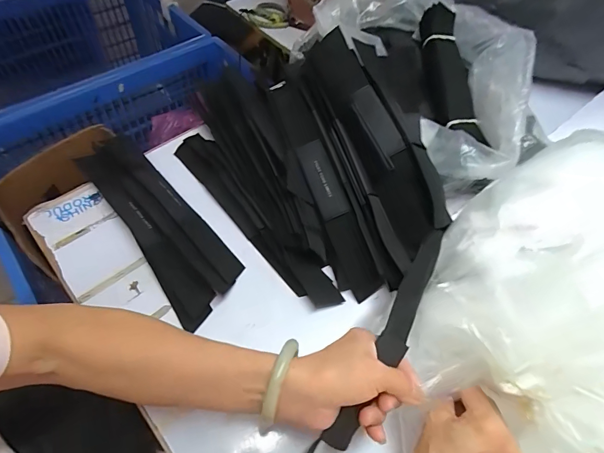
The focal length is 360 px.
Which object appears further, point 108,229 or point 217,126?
point 217,126

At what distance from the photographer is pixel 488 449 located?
0.940 ft

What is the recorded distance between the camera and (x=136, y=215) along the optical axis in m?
0.449

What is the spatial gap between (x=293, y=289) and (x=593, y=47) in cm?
63.8

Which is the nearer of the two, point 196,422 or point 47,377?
point 47,377

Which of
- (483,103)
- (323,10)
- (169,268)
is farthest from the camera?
(323,10)

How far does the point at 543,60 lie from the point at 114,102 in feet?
3.516

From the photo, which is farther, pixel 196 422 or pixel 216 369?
pixel 196 422

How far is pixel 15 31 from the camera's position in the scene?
4.167 ft

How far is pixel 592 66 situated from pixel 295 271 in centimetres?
63.1

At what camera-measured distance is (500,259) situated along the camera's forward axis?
0.357 metres

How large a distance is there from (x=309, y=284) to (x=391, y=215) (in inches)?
5.71

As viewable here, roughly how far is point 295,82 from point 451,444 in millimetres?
427

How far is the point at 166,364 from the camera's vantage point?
0.278 m

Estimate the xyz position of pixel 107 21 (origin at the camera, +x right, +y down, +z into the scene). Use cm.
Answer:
(-75.5, -79.6, 134.2)

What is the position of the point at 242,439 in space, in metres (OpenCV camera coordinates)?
(-0.060, 0.212, 0.356)

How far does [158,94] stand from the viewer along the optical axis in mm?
1146

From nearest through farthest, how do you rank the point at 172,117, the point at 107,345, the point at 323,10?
1. the point at 107,345
2. the point at 323,10
3. the point at 172,117

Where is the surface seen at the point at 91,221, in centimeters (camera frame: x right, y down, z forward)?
(-27.7, -0.7, 45.1)

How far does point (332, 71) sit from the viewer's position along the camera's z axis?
0.553 m

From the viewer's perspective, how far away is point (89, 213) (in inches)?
17.97

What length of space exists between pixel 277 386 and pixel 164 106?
3.758 ft

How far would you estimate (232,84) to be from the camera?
548 mm
